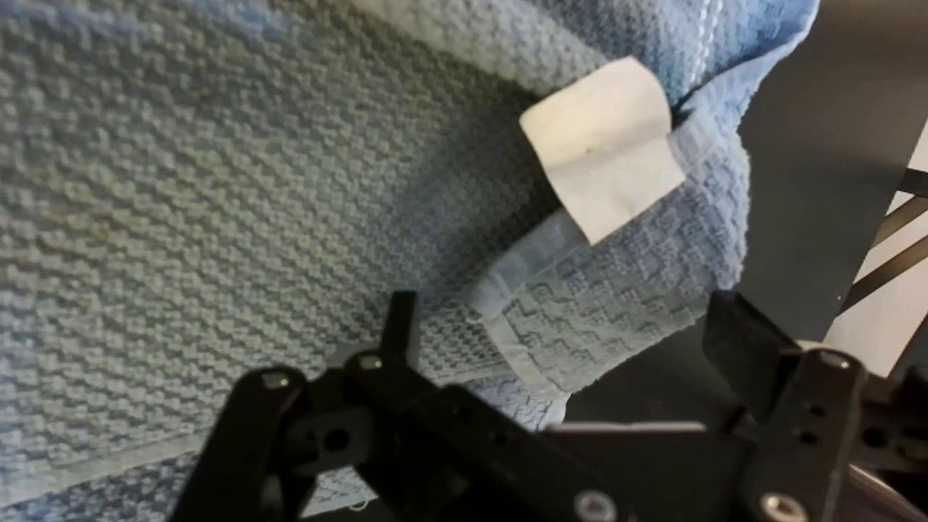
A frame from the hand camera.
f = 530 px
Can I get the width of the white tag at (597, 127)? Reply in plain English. Just about 1.6 inches.
